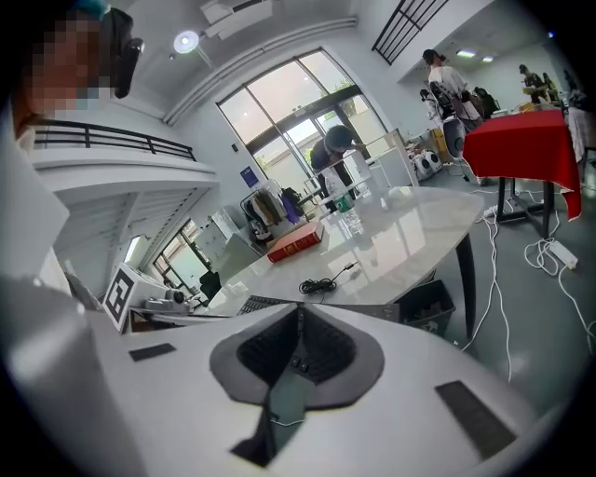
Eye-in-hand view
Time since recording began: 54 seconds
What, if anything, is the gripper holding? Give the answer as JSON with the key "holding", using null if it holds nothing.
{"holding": null}
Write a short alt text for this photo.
A wide-angle view over a gripper shows a bright room with a shiny table, people in the background and a table covered in red cloth.
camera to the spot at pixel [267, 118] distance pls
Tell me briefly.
Roughly 2.88 m from the viewpoint.
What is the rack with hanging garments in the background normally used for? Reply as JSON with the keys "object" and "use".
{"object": "clothes rack", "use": "hanging clothes"}
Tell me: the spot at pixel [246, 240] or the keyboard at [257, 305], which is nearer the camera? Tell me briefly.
The keyboard at [257, 305] is closer to the camera.
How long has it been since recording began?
It has been 54 seconds since recording began.
